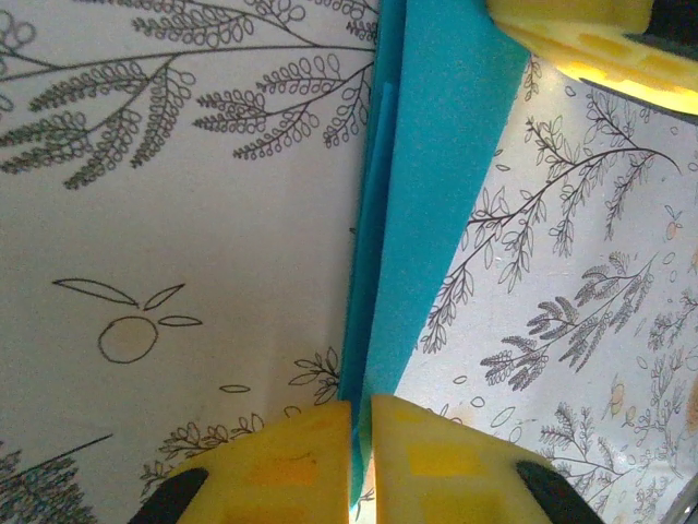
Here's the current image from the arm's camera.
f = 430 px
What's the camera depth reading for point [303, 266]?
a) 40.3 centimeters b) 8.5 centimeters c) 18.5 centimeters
b
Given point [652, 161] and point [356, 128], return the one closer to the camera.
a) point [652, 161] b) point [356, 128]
b
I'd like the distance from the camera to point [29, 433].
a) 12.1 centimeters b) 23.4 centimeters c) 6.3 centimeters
c
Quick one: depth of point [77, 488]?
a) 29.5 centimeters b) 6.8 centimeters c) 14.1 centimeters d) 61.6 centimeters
b
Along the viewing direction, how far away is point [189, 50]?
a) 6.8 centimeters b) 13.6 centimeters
a
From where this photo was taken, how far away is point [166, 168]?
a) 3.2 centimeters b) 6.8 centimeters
b
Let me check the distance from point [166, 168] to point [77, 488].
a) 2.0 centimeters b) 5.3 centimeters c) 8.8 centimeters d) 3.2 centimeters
b
